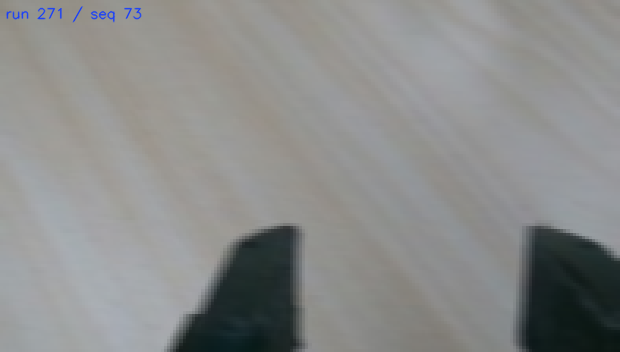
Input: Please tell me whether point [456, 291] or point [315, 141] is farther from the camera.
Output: point [315, 141]
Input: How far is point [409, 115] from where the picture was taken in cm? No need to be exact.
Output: 20
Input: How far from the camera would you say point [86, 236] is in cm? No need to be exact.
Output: 20
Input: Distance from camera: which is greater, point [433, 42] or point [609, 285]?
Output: point [433, 42]
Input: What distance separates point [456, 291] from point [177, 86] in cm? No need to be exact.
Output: 12
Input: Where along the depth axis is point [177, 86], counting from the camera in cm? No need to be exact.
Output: 22
